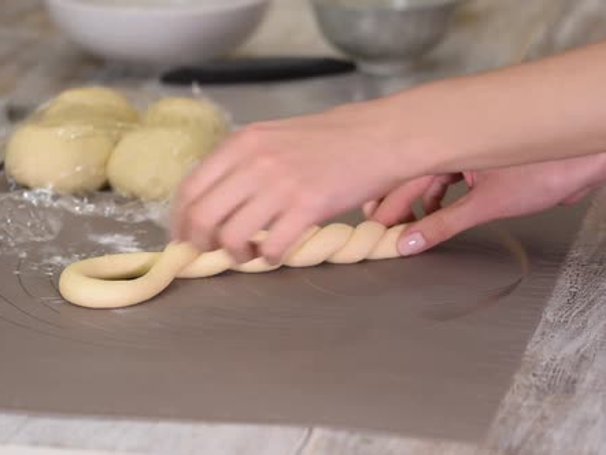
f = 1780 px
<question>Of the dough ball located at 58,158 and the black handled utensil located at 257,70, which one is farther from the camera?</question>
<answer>The farther one is the black handled utensil.</answer>
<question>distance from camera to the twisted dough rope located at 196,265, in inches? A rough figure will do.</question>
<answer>The camera is 44 inches from the twisted dough rope located at 196,265.</answer>
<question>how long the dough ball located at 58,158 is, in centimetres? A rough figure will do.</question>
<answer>7 centimetres end to end.</answer>
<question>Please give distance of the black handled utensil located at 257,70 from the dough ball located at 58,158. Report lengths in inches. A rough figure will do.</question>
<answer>approx 12 inches</answer>
